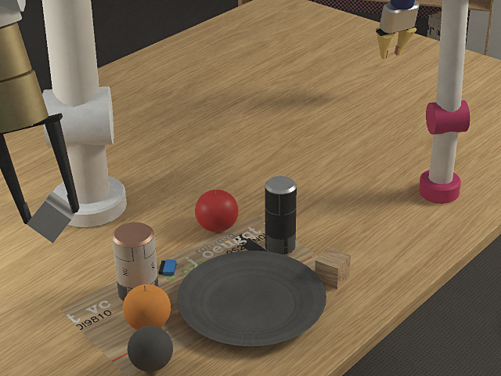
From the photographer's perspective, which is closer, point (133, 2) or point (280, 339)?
point (280, 339)

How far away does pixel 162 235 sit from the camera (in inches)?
66.59

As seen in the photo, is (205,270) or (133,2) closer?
(205,270)

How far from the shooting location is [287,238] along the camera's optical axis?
63.59 inches

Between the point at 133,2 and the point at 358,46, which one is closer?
the point at 358,46

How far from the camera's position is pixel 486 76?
2.21 meters

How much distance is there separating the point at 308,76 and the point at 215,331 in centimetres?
91.8

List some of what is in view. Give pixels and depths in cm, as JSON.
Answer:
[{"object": "plate", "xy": [251, 298], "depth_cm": 153.4}]

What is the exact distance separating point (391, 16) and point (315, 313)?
0.73 m

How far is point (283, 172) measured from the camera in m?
1.86

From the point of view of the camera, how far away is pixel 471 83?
7.137ft

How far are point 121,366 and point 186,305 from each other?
151mm

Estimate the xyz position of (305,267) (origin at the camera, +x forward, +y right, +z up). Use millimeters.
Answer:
(1577, 92, -132)

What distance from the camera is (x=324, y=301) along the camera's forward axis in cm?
150.3

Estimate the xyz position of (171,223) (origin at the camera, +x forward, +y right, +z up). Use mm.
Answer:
(1722, -144, -64)

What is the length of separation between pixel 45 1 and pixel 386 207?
0.71 metres

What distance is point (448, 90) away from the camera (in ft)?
5.45

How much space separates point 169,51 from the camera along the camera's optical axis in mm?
2340
